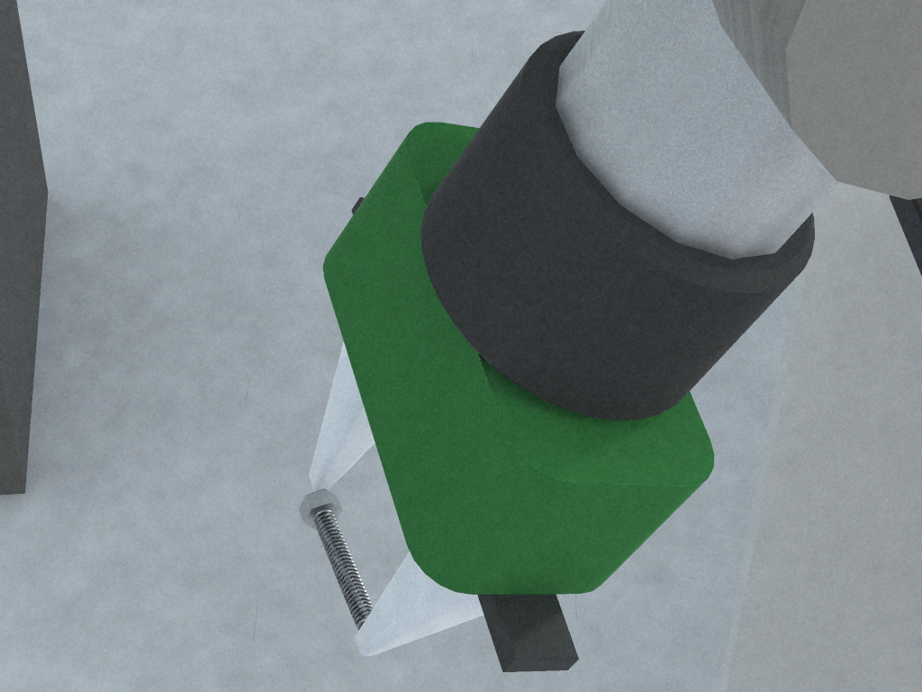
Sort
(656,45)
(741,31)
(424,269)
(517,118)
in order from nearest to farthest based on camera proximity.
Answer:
(741,31)
(656,45)
(517,118)
(424,269)

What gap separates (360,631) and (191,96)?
2270 mm

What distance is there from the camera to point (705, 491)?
2.18m

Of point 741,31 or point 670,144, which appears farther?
point 670,144

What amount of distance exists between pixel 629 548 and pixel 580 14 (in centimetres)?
248.5

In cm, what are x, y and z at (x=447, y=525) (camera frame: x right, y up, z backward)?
(-0.3, -3.8, -41.3)

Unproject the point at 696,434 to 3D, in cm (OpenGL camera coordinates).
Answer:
(5.1, -1.9, -42.4)

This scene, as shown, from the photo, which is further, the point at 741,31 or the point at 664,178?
the point at 664,178

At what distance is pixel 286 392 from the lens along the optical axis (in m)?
2.28

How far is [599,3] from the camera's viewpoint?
2.88 m

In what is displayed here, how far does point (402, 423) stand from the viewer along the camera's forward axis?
1.408 ft

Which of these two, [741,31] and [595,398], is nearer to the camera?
[741,31]

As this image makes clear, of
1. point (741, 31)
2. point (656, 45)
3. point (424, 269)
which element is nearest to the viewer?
point (741, 31)

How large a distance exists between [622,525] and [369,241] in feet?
0.29

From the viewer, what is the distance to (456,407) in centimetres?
41.1

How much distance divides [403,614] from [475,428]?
0.07 metres

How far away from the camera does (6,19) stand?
2.23 meters

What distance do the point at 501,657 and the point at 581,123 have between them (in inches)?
4.78

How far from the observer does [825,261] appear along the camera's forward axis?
4.490 ft

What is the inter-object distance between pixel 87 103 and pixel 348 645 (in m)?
1.01

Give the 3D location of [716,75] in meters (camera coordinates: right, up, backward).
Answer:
(0.046, 0.049, -0.352)

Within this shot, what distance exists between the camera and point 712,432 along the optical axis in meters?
2.25

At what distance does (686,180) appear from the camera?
367mm
